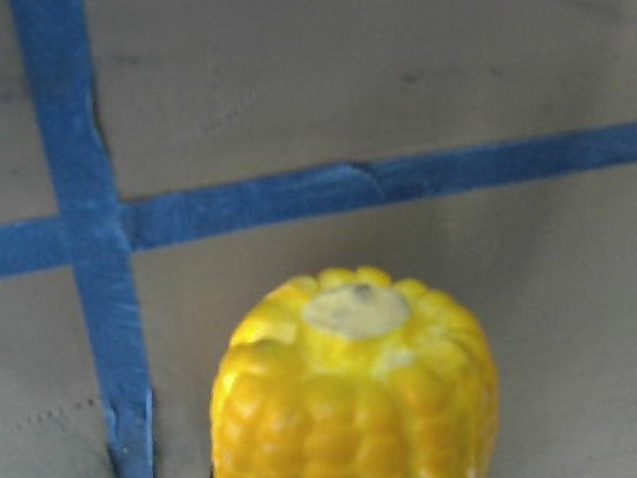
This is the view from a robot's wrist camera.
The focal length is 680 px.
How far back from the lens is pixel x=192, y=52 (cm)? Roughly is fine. Approx. 11 centimetres
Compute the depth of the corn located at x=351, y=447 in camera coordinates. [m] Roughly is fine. Approx. 0.11 metres
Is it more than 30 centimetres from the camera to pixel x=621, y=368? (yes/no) No
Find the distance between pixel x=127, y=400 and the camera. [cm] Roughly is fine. Approx. 14 centimetres
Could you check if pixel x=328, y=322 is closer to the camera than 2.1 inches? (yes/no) No
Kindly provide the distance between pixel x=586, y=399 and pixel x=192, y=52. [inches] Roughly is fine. Approx. 6 inches
